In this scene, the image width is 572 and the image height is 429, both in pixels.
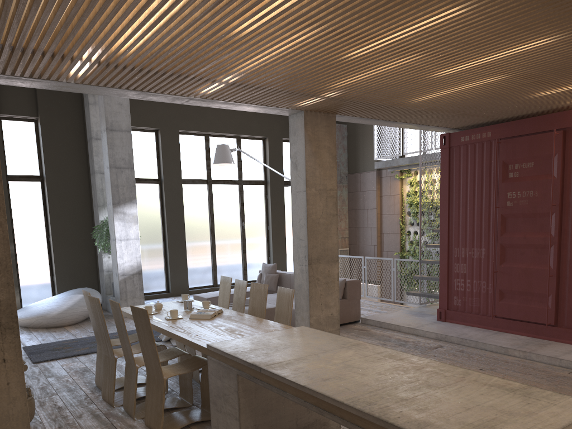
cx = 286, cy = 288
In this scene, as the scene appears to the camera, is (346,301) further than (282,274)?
No

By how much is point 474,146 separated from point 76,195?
8365 millimetres

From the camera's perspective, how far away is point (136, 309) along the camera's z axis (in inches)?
174

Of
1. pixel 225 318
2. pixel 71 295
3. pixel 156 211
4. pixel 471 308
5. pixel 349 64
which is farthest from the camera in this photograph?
pixel 156 211

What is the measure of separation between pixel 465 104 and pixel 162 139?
8.30 metres

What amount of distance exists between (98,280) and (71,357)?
14.9ft

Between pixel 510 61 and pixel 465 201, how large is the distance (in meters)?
3.53

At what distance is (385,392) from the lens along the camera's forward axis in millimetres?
2818

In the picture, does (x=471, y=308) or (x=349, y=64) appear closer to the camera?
(x=349, y=64)

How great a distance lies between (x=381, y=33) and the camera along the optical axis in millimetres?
3619

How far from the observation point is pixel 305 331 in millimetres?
4401

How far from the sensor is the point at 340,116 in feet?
21.5

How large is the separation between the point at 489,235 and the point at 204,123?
834cm

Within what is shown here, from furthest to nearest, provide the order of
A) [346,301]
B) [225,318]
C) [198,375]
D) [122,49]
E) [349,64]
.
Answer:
1. [346,301]
2. [198,375]
3. [225,318]
4. [349,64]
5. [122,49]

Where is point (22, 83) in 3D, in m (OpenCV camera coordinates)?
(-2.45, -1.90, 4.56)

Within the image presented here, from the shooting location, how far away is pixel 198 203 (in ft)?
43.4

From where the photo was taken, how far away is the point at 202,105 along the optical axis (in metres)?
5.65

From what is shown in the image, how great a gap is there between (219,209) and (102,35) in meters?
10.1

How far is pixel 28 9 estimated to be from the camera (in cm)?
309

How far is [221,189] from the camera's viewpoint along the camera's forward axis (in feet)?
44.6

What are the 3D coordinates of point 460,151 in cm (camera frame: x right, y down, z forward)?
(275, -217, 775)

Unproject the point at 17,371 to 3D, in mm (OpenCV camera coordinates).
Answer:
(-1425, 443, 2600)

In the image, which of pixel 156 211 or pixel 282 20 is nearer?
pixel 282 20
